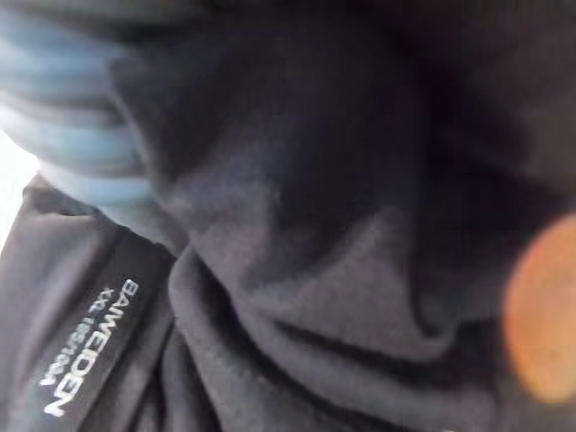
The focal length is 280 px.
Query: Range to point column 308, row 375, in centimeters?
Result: Roughly 6.3 cm
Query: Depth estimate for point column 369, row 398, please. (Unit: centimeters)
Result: Roughly 6.7 cm
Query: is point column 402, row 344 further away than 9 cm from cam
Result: No
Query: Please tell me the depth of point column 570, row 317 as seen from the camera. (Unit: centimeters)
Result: Roughly 6.6 cm
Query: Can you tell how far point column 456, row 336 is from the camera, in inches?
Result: Roughly 2.5 in
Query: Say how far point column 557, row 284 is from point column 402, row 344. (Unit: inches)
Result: Roughly 1.6 in
